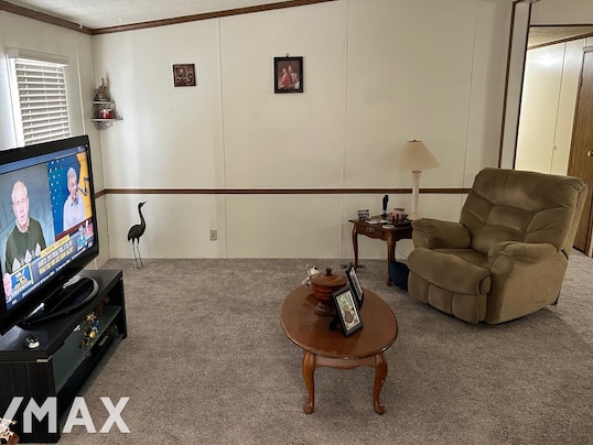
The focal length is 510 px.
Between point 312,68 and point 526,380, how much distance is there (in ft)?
10.0

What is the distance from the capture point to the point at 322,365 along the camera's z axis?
241cm

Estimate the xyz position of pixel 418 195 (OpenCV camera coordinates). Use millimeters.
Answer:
(1085, -242, 4588)

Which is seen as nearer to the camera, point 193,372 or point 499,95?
point 193,372

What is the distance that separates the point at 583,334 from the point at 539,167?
3547mm

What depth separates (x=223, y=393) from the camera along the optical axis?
2696 mm

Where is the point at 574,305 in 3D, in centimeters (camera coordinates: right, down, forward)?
(207, 62, 388)

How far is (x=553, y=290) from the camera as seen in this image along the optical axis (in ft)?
12.1

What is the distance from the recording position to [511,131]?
4653 mm

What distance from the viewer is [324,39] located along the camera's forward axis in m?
4.53

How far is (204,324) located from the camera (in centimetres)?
352

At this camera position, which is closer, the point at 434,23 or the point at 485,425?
the point at 485,425

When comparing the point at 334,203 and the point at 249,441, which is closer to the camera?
the point at 249,441

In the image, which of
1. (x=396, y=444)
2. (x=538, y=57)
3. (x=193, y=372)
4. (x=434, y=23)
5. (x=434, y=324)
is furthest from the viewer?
(x=538, y=57)

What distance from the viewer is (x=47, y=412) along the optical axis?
2310 millimetres

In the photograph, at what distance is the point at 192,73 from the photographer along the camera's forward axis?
4586 mm

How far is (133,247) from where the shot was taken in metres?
4.93

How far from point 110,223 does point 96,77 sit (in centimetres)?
138

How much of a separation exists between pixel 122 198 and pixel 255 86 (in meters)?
1.67

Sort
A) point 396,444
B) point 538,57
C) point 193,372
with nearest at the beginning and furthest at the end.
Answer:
point 396,444
point 193,372
point 538,57

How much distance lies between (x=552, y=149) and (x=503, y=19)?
7.09 ft

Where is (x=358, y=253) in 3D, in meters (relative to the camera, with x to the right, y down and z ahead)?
(0.61, 0.31, 5.00)

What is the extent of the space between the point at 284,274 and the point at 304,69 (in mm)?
1852
